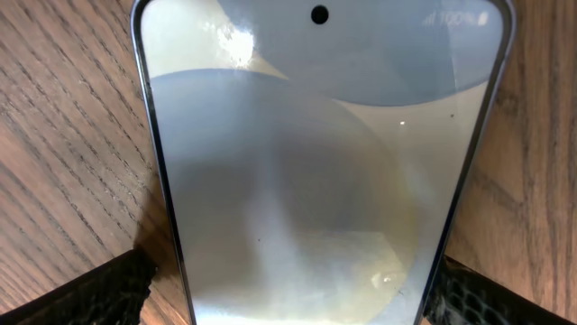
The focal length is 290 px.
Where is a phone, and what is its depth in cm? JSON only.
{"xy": [319, 97], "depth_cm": 6.9}
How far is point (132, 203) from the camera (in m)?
0.087
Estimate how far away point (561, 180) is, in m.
0.082
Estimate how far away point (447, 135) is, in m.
0.073
